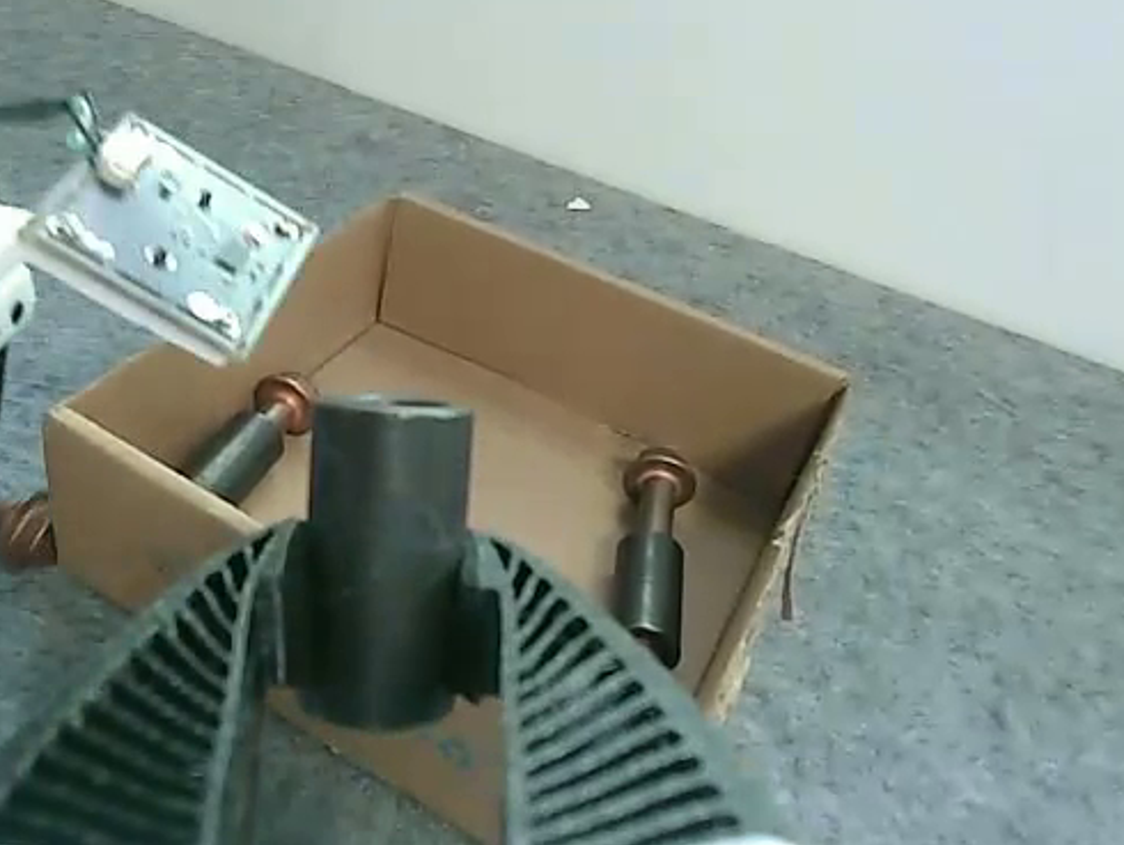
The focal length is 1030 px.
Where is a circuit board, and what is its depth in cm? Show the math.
Position in the image: (168, 230)
Edge pixels: (63, 178), (281, 301)
Apparent size = √((281 - 63)² + (301 - 178)²) = 250 px
Physical size ≈ 4.0 cm
Depth = focal length × physical size / apparent size = 1030 × 4.0 / 250 = 16.5 cm
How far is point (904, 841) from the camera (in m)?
0.24
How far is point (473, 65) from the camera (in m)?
0.50
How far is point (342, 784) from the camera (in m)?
0.23
